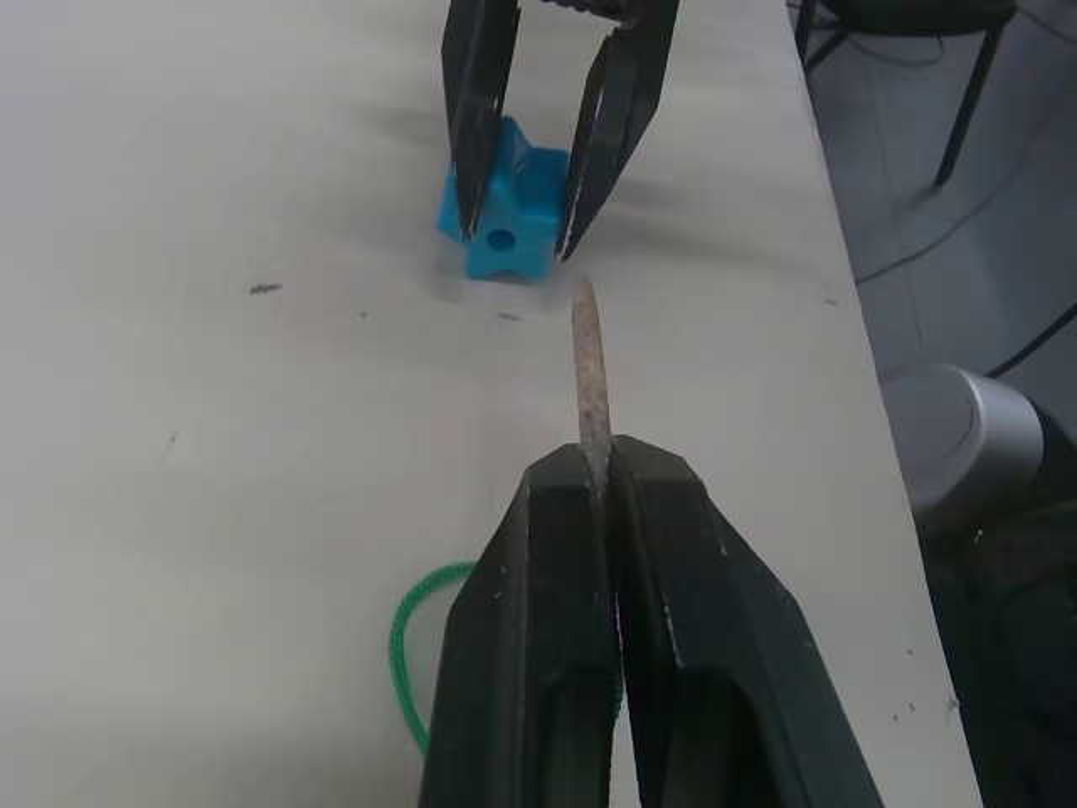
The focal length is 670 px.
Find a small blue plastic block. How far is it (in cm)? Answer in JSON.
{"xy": [514, 239], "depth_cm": 17.0}
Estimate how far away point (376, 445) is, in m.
0.147
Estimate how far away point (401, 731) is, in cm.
11.4
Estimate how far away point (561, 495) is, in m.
0.076
